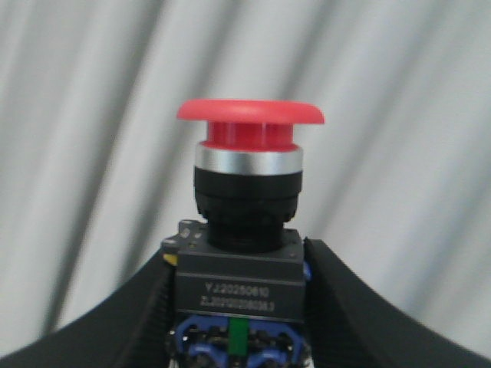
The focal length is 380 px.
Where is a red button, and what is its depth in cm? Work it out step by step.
Position in the image: (249, 126)
Edges: (250, 151), (251, 100)
Apparent size = √((251 - 250)² + (151 - 100)²) = 51 px
Physical size ≈ 1.3 cm
Depth = focal length × physical size / apparent size = 380 × 1.3 / 51 = 9.7 cm
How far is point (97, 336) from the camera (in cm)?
6.4
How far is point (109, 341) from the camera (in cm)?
6.3
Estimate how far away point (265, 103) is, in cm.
9.5
